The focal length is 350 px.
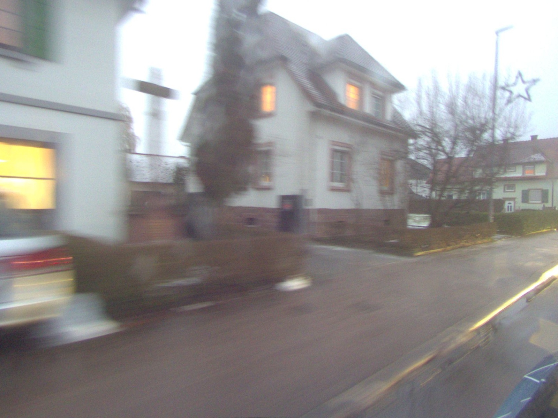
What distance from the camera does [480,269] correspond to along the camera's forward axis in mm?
8135

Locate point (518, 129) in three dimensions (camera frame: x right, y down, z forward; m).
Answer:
(8.37, -2.69, 12.68)

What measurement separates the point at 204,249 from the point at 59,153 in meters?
4.56

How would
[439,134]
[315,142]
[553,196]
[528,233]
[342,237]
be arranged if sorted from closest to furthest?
[342,237]
[315,142]
[439,134]
[528,233]
[553,196]

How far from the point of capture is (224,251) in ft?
16.2

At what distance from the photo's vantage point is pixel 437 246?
10.6m

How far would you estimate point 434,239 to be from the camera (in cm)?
1055

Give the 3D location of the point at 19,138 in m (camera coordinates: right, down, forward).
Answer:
(-5.12, -1.33, 6.49)

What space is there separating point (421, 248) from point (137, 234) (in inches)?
295

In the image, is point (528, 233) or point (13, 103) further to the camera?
point (528, 233)

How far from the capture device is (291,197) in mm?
12742

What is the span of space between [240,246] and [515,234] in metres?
17.4

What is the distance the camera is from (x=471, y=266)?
846 centimetres

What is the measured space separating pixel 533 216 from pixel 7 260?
72.4 feet

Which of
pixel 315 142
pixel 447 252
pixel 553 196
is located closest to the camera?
pixel 447 252

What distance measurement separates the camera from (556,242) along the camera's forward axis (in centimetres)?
1497

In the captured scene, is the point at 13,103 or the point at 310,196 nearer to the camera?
the point at 13,103

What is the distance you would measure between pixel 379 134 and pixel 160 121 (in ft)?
36.4

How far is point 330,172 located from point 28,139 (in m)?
12.1

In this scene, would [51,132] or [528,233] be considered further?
[528,233]

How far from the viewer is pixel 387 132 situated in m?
16.1

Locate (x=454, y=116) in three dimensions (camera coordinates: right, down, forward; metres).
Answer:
(6.33, -3.22, 12.93)

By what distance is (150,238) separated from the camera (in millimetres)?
6962
